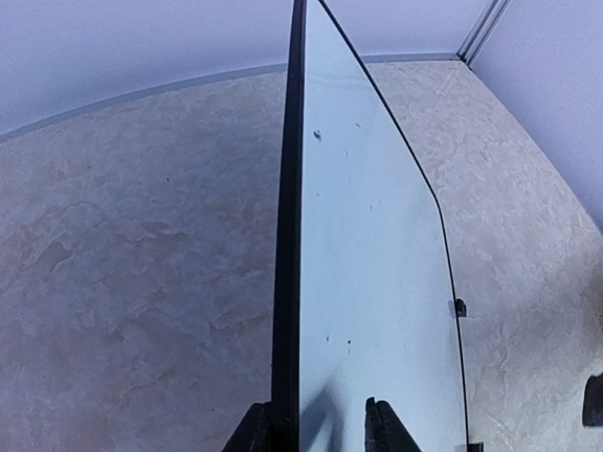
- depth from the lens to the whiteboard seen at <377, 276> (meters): 0.170
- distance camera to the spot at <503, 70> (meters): 0.683
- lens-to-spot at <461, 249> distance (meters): 0.421
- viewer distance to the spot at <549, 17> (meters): 0.531
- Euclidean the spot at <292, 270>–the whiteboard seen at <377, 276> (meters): 0.078
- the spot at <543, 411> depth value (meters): 0.327
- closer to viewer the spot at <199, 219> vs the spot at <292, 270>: spot at <292, 270>
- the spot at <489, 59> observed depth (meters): 0.705
